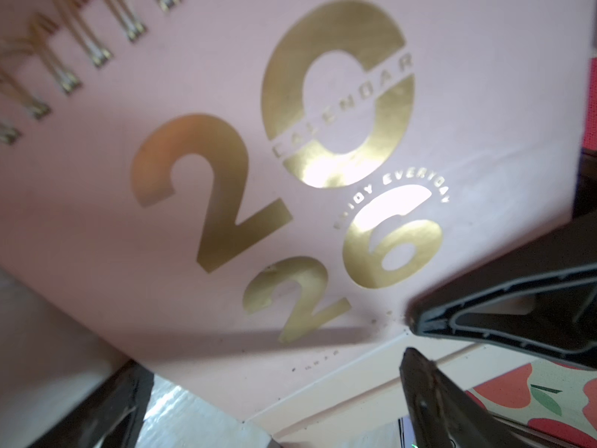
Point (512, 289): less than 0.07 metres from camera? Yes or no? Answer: No.
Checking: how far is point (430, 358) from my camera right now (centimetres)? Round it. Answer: Approximately 14 centimetres.
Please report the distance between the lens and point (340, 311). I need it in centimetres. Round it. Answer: Approximately 10 centimetres.
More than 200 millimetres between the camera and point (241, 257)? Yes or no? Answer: No.
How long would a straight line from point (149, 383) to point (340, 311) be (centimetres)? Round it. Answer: Approximately 8 centimetres.
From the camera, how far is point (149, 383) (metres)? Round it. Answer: Approximately 0.09 metres.
